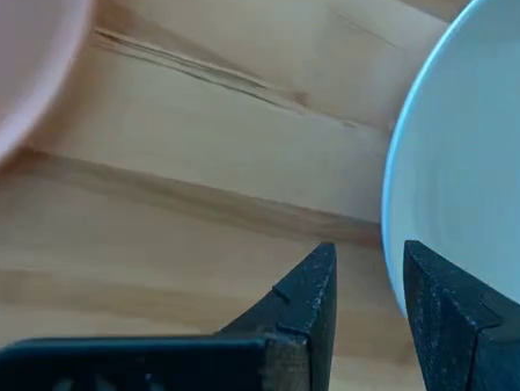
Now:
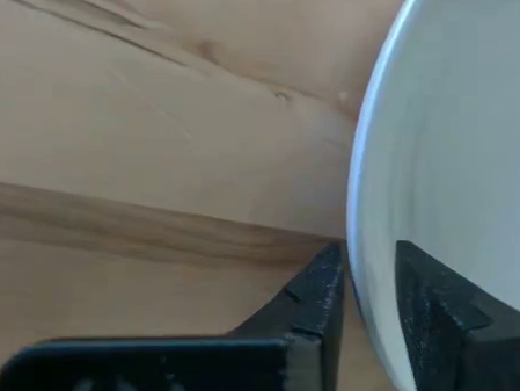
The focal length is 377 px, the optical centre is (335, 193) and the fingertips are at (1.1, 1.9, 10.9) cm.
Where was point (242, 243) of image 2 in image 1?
[317, 225]
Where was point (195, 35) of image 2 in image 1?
[294, 89]
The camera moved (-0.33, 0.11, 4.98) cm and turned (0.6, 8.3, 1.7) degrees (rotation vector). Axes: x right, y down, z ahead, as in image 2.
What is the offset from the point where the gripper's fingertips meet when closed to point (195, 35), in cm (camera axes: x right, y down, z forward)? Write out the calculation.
Same point in image 1: (294, 89)
Lens distortion: small
Without the rotation = (294, 89) rotated by (-0.6, -8.3, -1.7) degrees = (235, 93)
Disparity in y = 93 - 35 = 58 px
Pixels from centre = 93 - 193 = -100 px
Depth = (focal length * move down - pixels from centre * move ahead) / disparity = (377 * 0.11 - (-100) * 4.98) / 58 = (41.47 - (-498)) / 58 = 539.47 / 58 = 9.3 cm
Right of the camera = (x - centre x) * depth / focal length = (195 - 335) * 9.3 / 377 = -3.5 cm
Down from the camera = (y - centre y) * depth / focal length = (35 - 193) * 9.3 / 377 = -3.9 cm
From the fingertips = (right, down, depth) - fingertips = (-3.5, -3.9, 9.3) - (1.1, 1.9, 10.9) = (-4.6, -5.8, -1.6) cm
Is that point where the fingertips would close? no
